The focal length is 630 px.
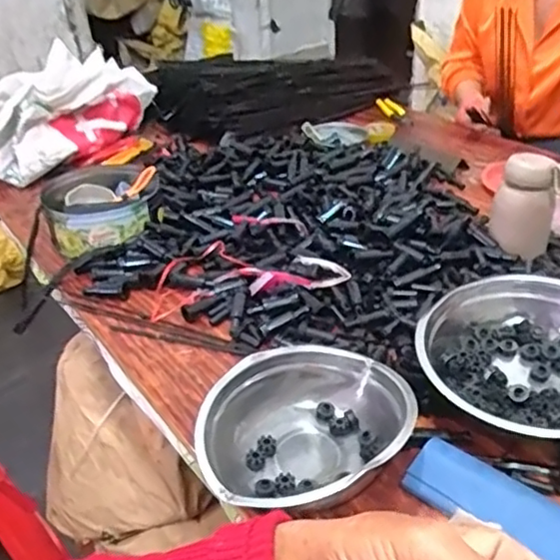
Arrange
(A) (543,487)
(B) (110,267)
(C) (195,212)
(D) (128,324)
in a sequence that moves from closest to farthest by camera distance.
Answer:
1. (A) (543,487)
2. (D) (128,324)
3. (B) (110,267)
4. (C) (195,212)

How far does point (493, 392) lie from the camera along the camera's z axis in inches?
24.47

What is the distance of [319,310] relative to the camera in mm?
792

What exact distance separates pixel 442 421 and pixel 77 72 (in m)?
1.050

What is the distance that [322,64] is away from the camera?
1696 mm

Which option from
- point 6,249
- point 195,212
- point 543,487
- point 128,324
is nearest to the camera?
point 543,487

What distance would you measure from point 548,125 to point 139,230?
3.253 ft

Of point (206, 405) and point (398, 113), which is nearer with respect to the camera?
point (206, 405)

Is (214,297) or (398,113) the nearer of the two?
(214,297)

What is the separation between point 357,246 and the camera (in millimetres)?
885

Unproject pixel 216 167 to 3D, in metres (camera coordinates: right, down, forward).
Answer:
(-0.118, -0.204, 1.188)

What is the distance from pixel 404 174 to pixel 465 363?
0.523 metres

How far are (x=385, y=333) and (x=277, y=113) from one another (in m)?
0.803

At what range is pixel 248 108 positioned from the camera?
4.614 ft

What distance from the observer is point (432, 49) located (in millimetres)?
2378

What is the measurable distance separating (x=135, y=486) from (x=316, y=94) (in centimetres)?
97.4

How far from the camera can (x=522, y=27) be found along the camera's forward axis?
140.0 cm

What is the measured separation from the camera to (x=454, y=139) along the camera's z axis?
4.473 ft

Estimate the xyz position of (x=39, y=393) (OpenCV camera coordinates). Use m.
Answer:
(-0.735, 0.349, 1.888)

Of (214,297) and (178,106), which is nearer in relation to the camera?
(214,297)

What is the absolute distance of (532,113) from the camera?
1.461m

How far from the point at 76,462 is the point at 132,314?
36.8 cm

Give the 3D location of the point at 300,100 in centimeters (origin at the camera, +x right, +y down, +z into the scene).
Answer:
(4.7, -40.1, 148.3)
